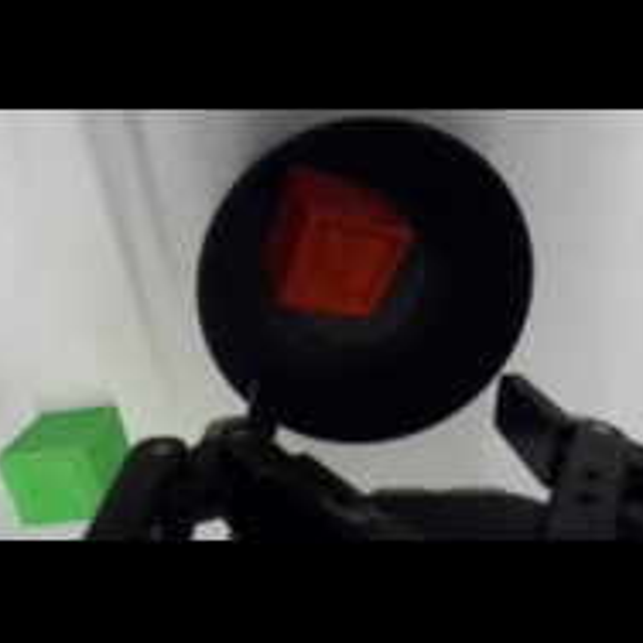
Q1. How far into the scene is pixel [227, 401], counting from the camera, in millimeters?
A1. Estimated at 300 mm.

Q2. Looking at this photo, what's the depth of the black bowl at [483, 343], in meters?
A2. It's about 0.241 m away.

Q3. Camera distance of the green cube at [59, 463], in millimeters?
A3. Its depth is about 255 mm.

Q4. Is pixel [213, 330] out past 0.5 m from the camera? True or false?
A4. false

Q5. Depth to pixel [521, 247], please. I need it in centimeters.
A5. That's 21.2 cm.

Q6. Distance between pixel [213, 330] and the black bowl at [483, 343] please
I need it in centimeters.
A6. They're about 15.4 cm apart.

